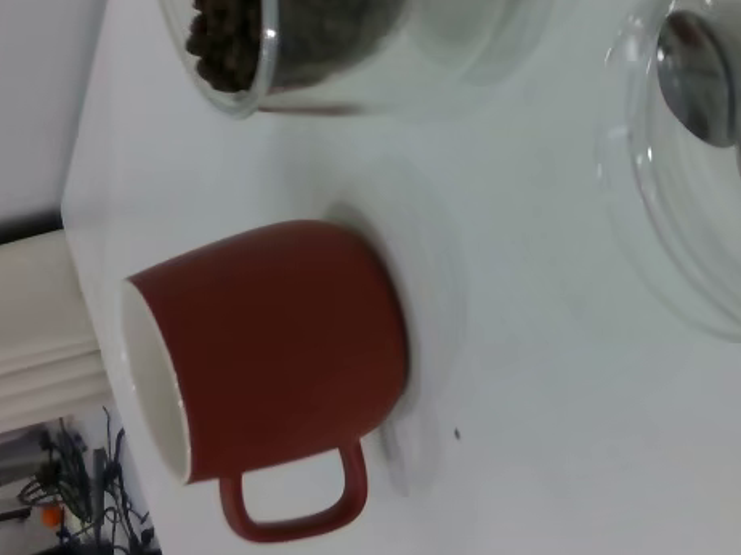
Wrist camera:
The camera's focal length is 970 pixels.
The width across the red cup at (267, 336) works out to 0.109 metres.
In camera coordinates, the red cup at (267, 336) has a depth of 0.342 metres.
